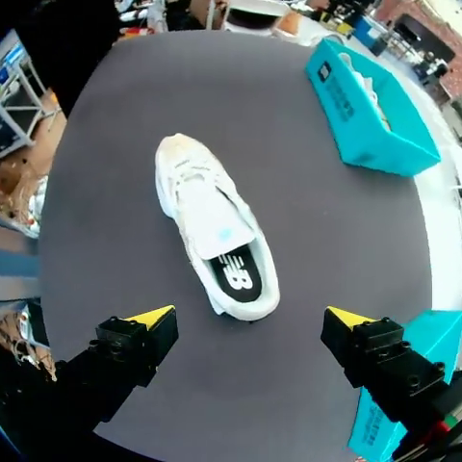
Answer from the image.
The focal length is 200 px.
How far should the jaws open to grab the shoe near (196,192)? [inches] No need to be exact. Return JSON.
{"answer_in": 3}
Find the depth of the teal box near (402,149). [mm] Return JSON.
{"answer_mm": 316}
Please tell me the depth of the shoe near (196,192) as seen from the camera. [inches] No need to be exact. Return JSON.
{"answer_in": 9}
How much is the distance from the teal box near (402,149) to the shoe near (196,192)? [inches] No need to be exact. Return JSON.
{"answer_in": 17}
